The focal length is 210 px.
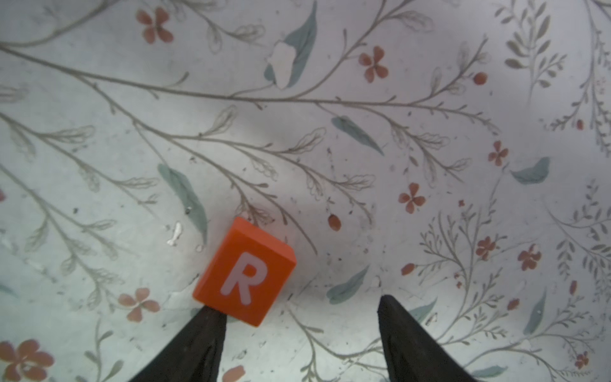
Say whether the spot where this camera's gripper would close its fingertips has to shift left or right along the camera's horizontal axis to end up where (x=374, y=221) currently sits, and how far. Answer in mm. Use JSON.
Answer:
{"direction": "right", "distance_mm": 35}

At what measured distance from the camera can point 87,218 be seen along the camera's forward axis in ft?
0.28

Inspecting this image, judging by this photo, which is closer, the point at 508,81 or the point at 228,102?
the point at 228,102

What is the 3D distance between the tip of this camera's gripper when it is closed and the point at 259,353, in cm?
3.6

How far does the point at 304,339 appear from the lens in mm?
110

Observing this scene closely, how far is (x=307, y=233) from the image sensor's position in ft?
0.34

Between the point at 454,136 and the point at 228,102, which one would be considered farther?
the point at 454,136

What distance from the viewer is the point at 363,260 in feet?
0.36

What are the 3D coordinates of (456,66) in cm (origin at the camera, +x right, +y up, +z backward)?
(7.5, 5.5, -10.4)

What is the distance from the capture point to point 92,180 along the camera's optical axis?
8.2 cm

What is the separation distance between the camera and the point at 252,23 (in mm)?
85

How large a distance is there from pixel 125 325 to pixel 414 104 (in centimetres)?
16.1

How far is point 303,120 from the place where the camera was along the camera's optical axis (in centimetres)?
9.4

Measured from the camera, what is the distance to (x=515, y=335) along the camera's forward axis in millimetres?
139

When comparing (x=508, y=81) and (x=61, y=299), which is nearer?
(x=61, y=299)

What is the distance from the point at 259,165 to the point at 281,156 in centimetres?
1.0

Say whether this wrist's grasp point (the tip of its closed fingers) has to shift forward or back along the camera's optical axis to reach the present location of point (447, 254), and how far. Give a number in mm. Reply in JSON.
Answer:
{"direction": "forward", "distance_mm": 24}

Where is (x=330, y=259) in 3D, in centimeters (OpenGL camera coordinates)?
(1.4, -3.3, -10.6)

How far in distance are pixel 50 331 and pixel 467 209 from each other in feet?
0.66

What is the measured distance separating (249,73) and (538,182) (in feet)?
0.56

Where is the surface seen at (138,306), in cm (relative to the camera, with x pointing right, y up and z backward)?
(-7.1, -4.8, -9.2)

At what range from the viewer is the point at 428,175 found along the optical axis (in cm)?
11.0

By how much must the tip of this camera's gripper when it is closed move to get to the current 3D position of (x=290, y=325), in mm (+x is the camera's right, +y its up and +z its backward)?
(-7, -13, -12)

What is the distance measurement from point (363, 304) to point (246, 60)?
0.12 metres

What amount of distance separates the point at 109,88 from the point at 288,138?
0.225 feet
